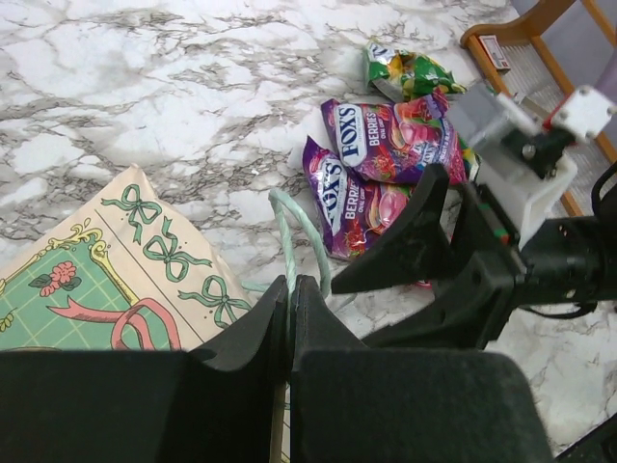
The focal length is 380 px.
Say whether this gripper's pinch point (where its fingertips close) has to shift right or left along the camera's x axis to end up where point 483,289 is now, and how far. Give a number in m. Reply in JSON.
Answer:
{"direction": "right", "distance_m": 0.092}

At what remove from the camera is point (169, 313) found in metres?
0.323

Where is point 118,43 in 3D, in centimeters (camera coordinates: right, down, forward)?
(-22.2, -22.1, 42.8)

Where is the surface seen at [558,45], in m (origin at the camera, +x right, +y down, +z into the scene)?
(0.447, -0.346, 0.678)

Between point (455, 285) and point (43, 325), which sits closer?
point (455, 285)

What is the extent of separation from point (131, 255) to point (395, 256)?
0.232 metres

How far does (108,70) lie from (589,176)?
715 millimetres

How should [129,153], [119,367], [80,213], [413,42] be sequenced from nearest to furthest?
[119,367] < [80,213] < [129,153] < [413,42]

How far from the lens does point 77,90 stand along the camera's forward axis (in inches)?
15.38

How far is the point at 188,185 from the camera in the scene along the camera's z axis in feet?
1.280

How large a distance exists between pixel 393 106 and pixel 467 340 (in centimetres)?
33.9

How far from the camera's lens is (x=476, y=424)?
2.9 cm

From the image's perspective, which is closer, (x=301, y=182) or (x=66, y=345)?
(x=66, y=345)

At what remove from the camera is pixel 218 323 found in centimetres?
32.9

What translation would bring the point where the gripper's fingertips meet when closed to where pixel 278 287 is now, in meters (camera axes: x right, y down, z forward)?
(-0.004, -0.002, -0.025)

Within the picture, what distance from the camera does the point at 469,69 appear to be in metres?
0.625

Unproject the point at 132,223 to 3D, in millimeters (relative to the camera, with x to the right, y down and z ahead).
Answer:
(-169, -13, 354)

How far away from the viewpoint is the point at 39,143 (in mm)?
358

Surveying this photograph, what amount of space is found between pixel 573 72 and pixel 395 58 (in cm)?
41.7

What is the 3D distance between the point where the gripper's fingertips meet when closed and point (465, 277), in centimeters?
10.1

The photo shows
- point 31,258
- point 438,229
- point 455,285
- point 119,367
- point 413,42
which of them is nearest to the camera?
point 119,367

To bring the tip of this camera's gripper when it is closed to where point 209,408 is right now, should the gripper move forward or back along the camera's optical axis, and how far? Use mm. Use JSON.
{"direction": "back", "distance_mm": 109}

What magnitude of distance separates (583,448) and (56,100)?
2.233 ft

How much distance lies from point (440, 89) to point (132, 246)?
0.391m

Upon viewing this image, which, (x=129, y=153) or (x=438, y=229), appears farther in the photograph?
(x=129, y=153)

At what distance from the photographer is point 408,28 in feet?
2.020

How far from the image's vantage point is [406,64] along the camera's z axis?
0.477 meters
